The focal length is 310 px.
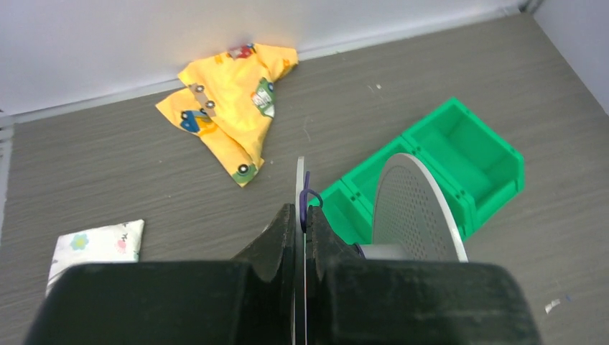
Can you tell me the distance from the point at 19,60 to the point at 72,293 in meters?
0.702

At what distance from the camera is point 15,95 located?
58.0 centimetres

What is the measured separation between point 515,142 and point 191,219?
592mm

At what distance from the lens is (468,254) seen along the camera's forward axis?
1.600 ft

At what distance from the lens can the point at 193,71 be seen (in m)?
0.616

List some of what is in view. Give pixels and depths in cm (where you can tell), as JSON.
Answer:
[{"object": "thin dark purple cable", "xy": [304, 214]}, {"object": "yellow printed cloth", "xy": [230, 94], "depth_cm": 59.3}]

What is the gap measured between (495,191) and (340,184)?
267mm

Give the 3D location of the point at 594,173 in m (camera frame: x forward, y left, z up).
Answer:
(0.535, -0.505, 0.001)

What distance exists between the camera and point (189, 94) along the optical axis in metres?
0.609

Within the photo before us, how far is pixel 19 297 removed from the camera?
474mm

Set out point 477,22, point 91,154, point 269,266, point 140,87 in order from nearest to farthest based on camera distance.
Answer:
1. point 269,266
2. point 91,154
3. point 140,87
4. point 477,22

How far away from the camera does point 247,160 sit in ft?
1.769

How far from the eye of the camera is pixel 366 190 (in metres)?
0.526

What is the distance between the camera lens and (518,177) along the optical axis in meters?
0.478

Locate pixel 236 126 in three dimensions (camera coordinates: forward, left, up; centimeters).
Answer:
(55.8, 12.2, 8.7)

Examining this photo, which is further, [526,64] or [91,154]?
[526,64]

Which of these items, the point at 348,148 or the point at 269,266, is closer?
the point at 269,266
